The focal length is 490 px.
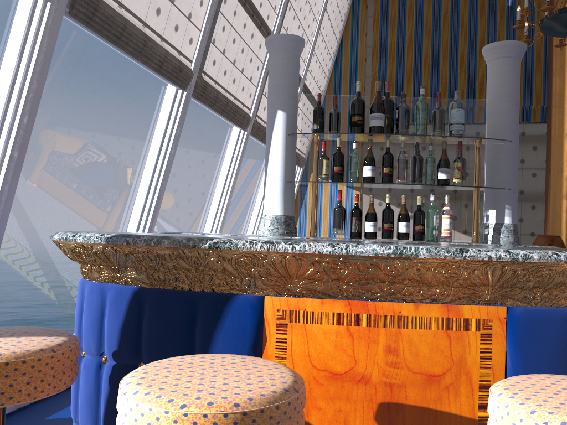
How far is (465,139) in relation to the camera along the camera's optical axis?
262 centimetres

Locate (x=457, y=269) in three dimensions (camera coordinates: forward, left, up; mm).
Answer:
(1356, -450, -142)

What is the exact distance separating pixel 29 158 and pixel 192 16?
2121cm

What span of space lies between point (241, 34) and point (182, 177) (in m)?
22.7

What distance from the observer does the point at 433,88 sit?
769 cm

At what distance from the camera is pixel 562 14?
14.1ft

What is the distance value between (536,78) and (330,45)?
10.4 ft

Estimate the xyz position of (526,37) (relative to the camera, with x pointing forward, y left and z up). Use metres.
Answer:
(4.90, -2.32, 1.79)

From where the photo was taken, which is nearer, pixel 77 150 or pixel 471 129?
pixel 471 129

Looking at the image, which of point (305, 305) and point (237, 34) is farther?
point (237, 34)

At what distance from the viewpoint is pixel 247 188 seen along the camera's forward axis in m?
28.9

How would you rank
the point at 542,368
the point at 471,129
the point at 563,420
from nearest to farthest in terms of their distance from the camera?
the point at 563,420 → the point at 542,368 → the point at 471,129

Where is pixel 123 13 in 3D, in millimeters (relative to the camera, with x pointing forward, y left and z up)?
(2891, 1003, 1206)

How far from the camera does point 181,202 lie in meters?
26.5

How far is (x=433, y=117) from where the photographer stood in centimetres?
263

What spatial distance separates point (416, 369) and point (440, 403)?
12 centimetres

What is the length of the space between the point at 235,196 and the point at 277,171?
25.9m

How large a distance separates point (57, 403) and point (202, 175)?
24.8 meters

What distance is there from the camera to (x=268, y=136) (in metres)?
2.77

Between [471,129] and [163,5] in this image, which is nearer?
[471,129]

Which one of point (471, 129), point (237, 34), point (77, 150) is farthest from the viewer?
point (77, 150)

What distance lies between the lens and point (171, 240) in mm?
1440

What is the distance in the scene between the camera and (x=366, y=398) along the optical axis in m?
1.41
